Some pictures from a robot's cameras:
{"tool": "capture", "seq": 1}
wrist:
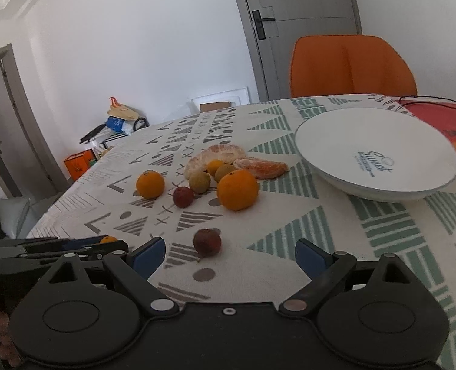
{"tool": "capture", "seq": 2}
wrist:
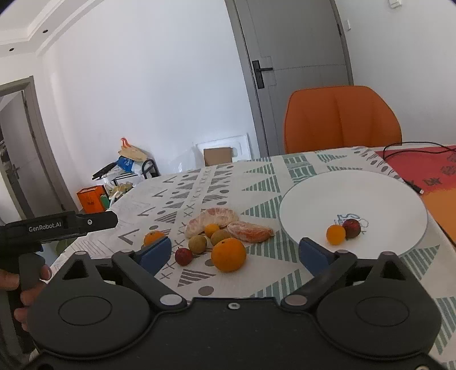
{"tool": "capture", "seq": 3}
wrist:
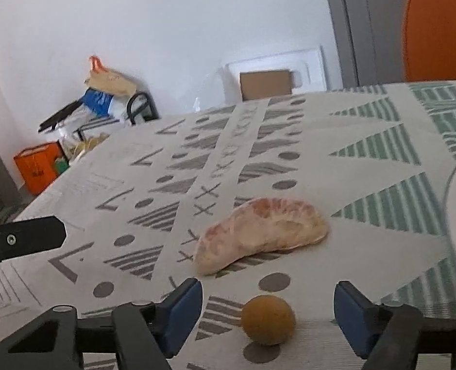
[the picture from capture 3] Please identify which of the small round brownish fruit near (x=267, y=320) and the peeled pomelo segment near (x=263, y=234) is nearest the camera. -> The small round brownish fruit is the nearer one.
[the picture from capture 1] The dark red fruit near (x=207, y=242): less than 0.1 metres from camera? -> No
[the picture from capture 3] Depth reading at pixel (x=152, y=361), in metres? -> About 0.07 metres.
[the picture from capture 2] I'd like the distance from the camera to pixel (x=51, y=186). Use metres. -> Maybe 2.01 metres.
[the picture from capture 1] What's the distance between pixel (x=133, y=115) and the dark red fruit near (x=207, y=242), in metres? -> The distance is about 1.85 metres.
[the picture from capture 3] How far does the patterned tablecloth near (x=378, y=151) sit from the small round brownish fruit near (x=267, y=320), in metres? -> Estimated: 0.19 metres.
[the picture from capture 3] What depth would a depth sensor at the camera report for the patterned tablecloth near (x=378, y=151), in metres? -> Depth: 0.28 metres.
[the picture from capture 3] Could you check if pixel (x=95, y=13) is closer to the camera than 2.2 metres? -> Yes
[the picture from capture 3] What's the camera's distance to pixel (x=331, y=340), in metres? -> It's about 0.16 metres away.
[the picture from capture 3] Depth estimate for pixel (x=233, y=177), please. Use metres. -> I'd say 0.31 metres.
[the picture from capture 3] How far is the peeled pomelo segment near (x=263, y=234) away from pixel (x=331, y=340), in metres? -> About 0.09 metres.
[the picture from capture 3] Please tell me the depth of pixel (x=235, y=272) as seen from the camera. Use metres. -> About 0.22 metres.
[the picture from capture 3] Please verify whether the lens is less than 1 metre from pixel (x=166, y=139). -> Yes
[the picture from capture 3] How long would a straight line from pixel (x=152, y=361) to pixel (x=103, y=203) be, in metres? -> Best guess: 0.31 metres.
